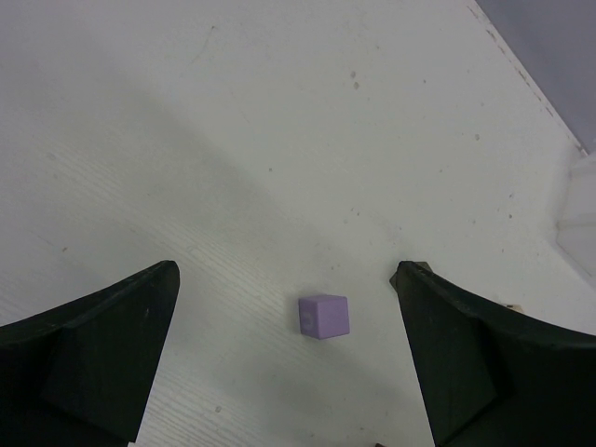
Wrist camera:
the purple cube @ [323, 317] → the spot at [136, 325] length - 179 millimetres
direct distance the spot at [450, 290]–the spot at [557, 83] - 566 millimetres
further back: the purple cube @ [323, 317] or the spot at [450, 290] - the purple cube @ [323, 317]
closest between the spot at [385, 371] and the spot at [557, 83] - the spot at [385, 371]
measured distance the spot at [494, 257] to the spot at [397, 340] - 175 millimetres
